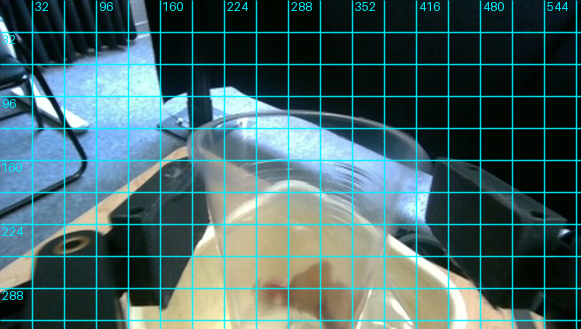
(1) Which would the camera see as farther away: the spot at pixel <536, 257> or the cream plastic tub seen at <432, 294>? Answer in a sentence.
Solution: Of the spot at pixel <536, 257> and the cream plastic tub seen at <432, 294>, the one with the larger depth is the cream plastic tub seen at <432, 294>.
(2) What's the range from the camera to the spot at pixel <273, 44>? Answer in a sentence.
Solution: The range from the camera to the spot at pixel <273, 44> is 4.0 feet.
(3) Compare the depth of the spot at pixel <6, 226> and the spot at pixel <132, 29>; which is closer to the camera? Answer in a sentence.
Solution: When the spot at pixel <6, 226> and the spot at pixel <132, 29> are compared by distance to the camera, the closer is the spot at pixel <6, 226>.
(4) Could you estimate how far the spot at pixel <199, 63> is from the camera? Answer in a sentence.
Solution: From the lens, the spot at pixel <199, 63> is about 4.1 feet away.
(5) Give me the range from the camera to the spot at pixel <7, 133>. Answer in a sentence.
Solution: The spot at pixel <7, 133> has a depth from the camera of 4.3 feet.
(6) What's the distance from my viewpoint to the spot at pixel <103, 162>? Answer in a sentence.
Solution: The estimated depth of the spot at pixel <103, 162> from the camera is 4.1 feet.
